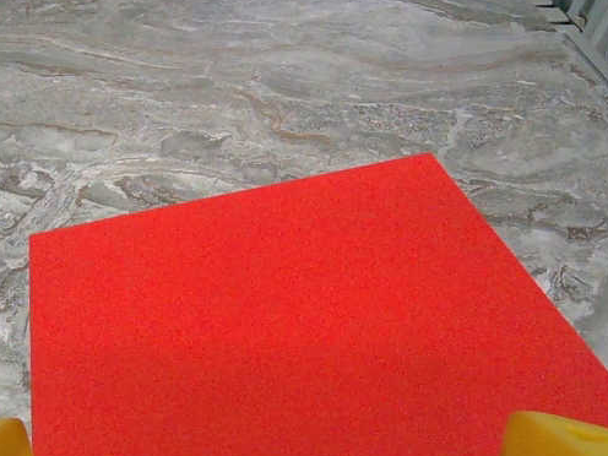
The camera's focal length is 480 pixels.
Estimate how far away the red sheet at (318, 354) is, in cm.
17.1
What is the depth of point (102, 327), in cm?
17.5
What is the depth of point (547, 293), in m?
0.191
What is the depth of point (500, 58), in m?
0.306
